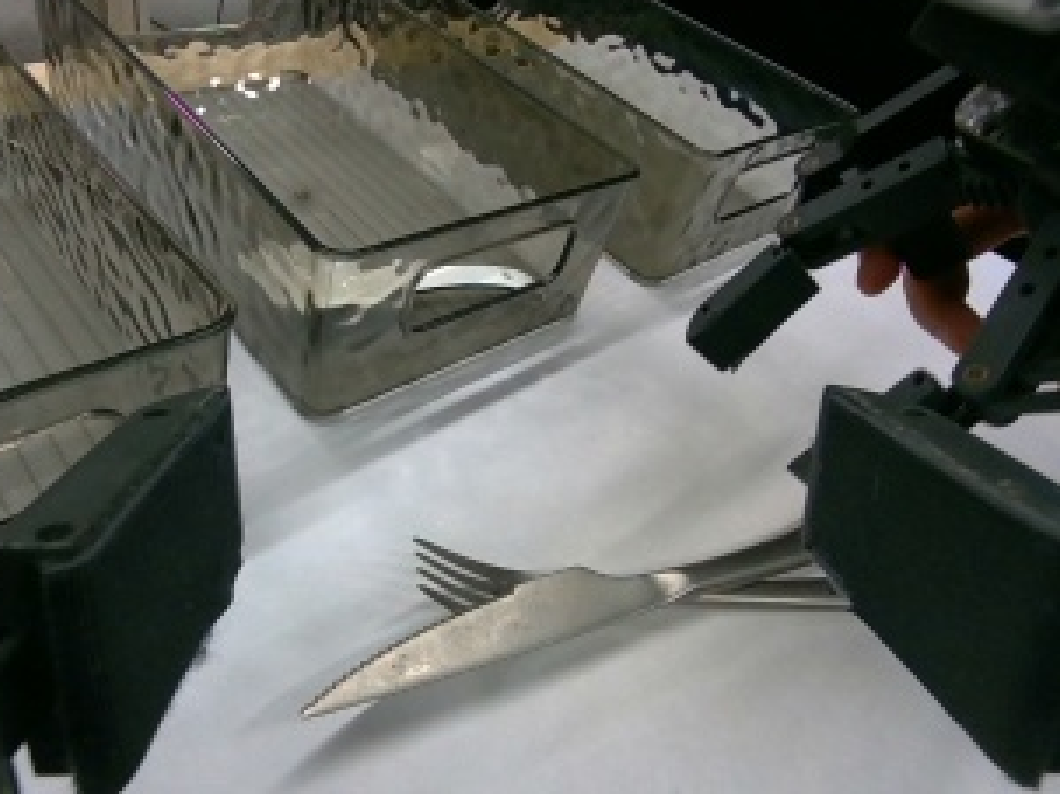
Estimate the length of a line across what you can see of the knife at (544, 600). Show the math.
Actual size ≈ 1.8 cm
Edge pixels: (538, 578), (556, 638)
Size in pixels = √((556 − 538)² + (638 − 578)²) = 63 px
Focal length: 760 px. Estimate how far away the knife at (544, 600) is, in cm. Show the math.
Depth = focal length × actual size ÷ size in pixels = 760 × 1.8 ÷ 63 = 21.7 cm
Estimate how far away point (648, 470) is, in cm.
29.7
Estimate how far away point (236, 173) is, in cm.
25.2
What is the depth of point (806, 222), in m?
0.227
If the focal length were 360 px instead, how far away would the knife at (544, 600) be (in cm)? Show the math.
Depth = focal length × actual size ÷ size in pixels = 360 × 1.8 ÷ 63 = 10.3 cm
